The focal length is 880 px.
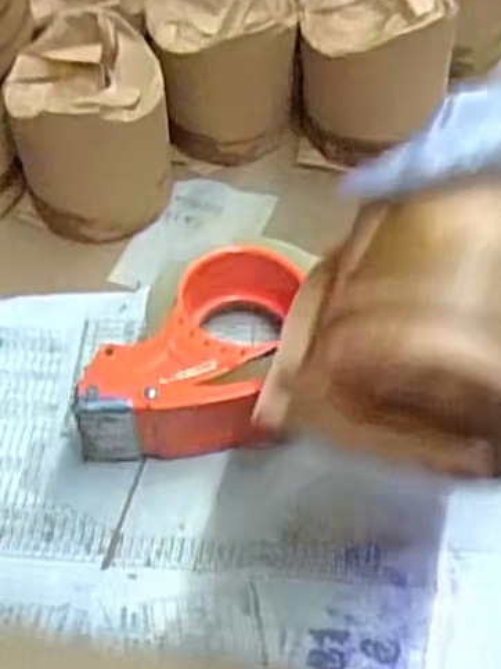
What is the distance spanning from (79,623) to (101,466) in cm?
9.5

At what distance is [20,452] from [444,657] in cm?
27.2

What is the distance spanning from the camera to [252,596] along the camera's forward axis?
0.472 meters

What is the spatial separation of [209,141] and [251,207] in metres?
0.058

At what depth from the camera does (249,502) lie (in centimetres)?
50.2

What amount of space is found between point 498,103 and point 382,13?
0.298 metres

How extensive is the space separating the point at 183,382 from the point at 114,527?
9.5 cm

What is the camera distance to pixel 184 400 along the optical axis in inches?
18.93

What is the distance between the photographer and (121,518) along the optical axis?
0.504 metres

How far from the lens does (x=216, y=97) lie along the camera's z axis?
0.636 m

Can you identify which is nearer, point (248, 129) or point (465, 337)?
point (465, 337)

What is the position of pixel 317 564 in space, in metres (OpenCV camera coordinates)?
(0.037, 0.127, 0.481)

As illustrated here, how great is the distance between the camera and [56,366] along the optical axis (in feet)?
1.867

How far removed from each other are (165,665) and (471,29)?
53.1cm

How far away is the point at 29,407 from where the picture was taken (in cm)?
55.0

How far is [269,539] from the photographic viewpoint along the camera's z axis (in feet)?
1.606

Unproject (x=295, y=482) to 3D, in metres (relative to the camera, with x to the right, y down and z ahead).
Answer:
(0.026, 0.086, 0.507)

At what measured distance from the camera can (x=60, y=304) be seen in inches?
23.64

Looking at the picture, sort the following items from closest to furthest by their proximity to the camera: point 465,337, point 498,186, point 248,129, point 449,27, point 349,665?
point 465,337 < point 498,186 < point 349,665 < point 449,27 < point 248,129

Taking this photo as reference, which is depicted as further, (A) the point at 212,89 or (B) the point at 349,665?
(A) the point at 212,89

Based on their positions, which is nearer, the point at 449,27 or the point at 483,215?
the point at 483,215

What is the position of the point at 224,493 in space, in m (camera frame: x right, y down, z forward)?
(-0.015, 0.092, 0.503)

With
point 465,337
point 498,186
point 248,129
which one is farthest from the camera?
point 248,129
